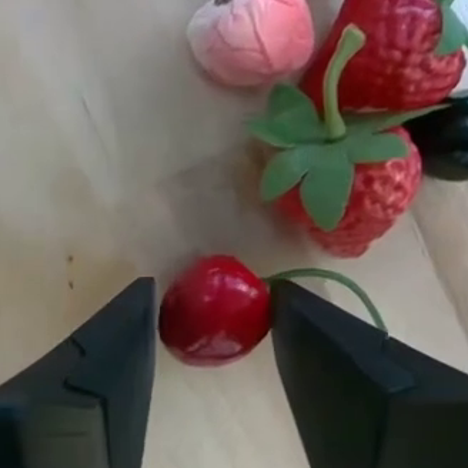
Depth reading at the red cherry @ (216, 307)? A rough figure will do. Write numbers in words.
ten centimetres

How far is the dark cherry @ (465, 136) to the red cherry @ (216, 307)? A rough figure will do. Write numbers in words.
seven centimetres

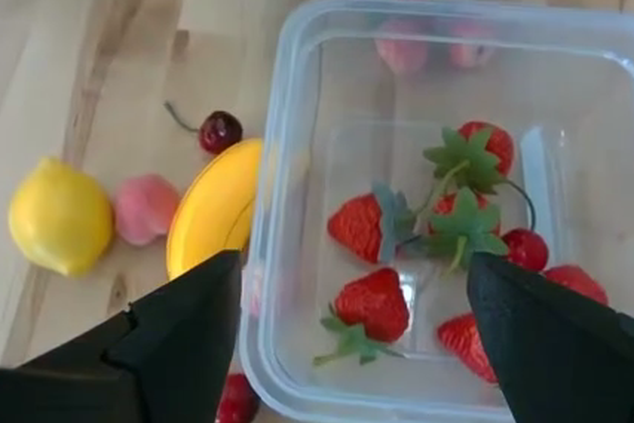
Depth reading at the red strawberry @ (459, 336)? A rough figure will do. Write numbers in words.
twenty-one centimetres

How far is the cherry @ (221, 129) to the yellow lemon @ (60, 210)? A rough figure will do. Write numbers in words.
eight centimetres

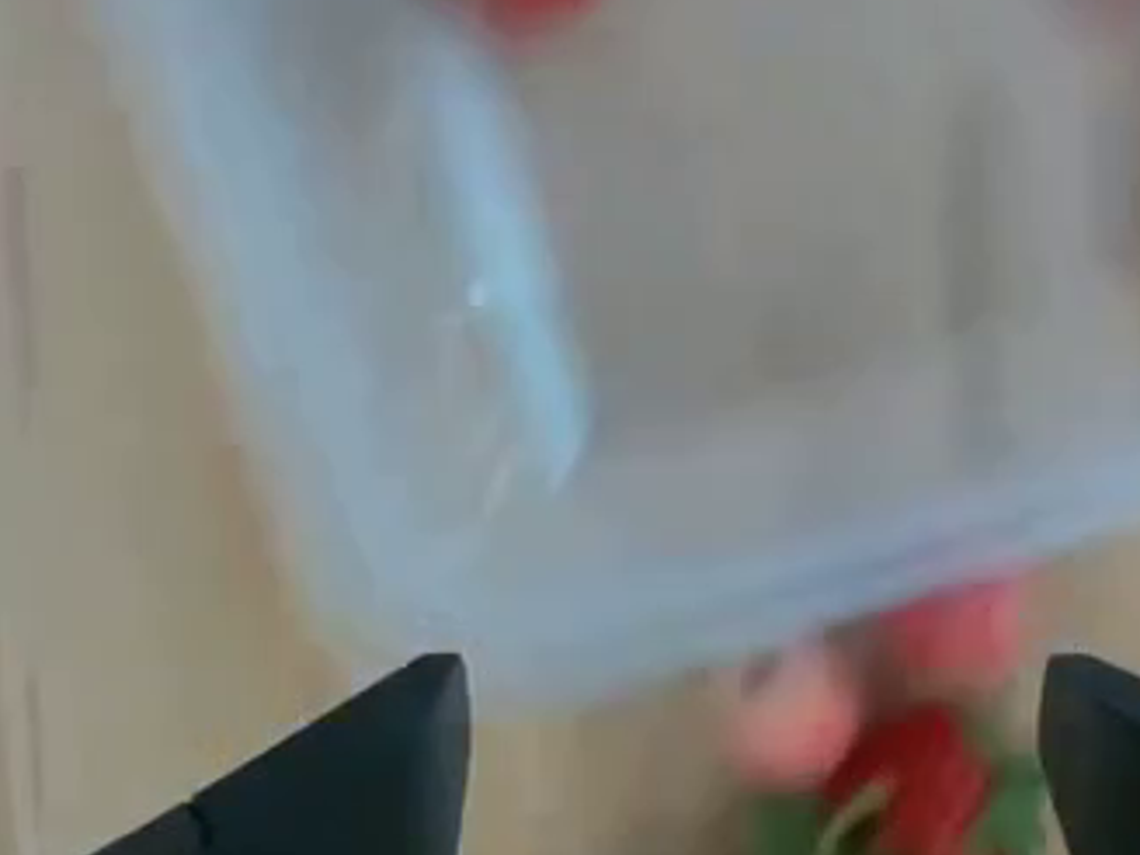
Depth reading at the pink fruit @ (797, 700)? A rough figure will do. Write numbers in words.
twenty centimetres

